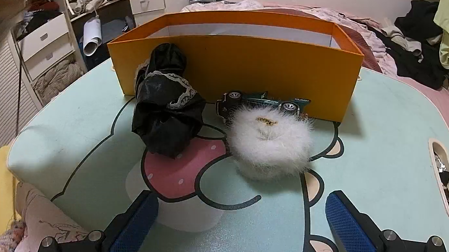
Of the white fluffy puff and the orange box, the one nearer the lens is the white fluffy puff.
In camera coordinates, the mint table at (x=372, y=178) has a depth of 12.3cm.
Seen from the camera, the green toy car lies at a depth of 14.2cm.
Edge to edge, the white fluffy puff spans 5.6cm.
